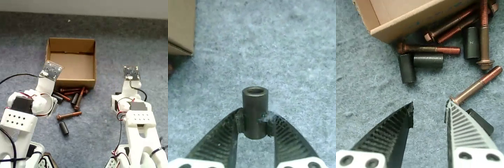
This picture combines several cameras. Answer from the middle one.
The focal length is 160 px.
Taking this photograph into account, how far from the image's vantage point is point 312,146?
15.0cm

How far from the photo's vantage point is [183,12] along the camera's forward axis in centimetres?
13.8

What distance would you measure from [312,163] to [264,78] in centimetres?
9.4

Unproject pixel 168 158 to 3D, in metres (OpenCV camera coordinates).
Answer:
(-0.082, 0.073, 0.161)

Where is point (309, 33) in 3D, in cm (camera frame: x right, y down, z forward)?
(5.8, -5.1, 15.4)

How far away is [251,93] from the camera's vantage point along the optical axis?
10.6 centimetres

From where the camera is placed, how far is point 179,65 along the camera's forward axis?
16.4 cm

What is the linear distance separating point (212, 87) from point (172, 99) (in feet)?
0.136

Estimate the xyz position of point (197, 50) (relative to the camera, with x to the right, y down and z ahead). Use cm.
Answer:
(-5.4, -3.4, 16.3)

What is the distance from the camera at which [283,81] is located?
15.4 cm

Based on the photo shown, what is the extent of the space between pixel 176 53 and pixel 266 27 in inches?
3.53

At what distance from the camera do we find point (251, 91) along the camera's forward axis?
0.114m

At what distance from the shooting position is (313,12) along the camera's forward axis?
0.155 meters

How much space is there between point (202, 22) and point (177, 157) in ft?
0.445

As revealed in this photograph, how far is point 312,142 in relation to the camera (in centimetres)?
15.0

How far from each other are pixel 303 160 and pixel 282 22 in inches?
5.07

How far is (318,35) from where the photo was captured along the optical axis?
15.3 cm

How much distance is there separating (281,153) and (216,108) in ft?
0.304
